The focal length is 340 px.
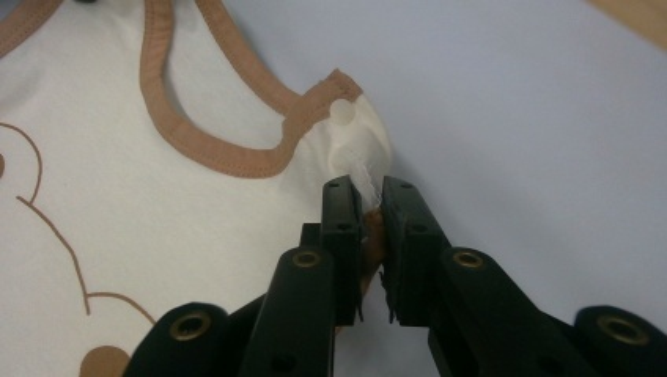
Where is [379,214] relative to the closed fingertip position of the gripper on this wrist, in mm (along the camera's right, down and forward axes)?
(4, 1, -16)

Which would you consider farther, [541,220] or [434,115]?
[434,115]

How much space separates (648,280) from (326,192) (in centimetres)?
14.6

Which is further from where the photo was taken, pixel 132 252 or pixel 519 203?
pixel 519 203

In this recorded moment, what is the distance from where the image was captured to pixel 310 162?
0.13 m

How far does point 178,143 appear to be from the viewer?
15.3 centimetres

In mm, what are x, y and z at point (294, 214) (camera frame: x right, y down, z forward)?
(-14, 10, 128)

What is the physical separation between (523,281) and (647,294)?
51 millimetres

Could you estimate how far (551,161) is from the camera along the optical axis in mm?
164

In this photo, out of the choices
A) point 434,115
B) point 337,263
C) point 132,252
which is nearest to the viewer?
point 337,263

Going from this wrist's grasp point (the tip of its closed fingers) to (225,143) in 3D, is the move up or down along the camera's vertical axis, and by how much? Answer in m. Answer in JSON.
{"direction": "up", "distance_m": 0.026}

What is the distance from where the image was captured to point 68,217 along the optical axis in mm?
147

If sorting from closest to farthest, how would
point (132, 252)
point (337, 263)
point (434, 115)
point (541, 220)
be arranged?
point (337, 263) → point (132, 252) → point (541, 220) → point (434, 115)

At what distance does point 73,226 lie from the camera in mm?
145

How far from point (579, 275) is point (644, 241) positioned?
3.6cm

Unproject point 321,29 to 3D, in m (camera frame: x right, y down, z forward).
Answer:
(-0.006, -0.092, 0.197)

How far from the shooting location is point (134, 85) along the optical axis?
16.6 centimetres

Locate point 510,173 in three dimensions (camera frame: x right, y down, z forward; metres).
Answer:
(0.084, -0.007, 0.160)

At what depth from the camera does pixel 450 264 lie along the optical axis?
0.225ft

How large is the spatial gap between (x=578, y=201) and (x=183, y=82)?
0.20 m

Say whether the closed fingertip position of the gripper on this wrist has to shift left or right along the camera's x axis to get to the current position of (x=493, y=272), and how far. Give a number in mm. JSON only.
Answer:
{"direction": "right", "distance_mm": 22}

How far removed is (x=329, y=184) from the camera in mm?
100

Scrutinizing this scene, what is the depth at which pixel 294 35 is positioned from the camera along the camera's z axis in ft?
0.64

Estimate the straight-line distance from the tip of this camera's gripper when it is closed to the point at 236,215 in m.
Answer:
0.05

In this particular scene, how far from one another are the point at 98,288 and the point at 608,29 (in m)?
0.30

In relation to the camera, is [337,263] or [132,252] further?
[132,252]

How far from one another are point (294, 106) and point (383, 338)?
10.0 cm
